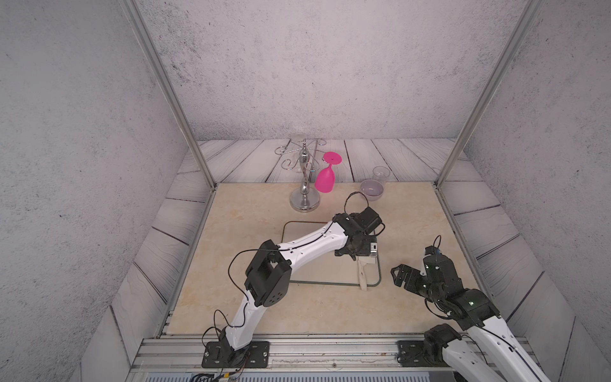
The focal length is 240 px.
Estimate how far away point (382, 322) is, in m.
0.815
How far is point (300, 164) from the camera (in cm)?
98.4
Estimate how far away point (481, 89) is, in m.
0.914
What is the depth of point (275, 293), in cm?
51.8
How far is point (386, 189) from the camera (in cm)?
122.4
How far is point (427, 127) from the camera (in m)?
1.038
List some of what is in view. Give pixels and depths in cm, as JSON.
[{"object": "right aluminium frame post", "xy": [496, 86], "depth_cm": 87.7}, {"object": "pink plastic goblet", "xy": [325, 182], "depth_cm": 103.5}, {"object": "purple translucent bowl", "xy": [371, 189], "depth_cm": 116.7}, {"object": "silver metal cup rack", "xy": [305, 198], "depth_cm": 115.2}, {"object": "clear plastic cup", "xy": [382, 173], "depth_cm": 121.7}]
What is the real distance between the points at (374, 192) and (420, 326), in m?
0.585
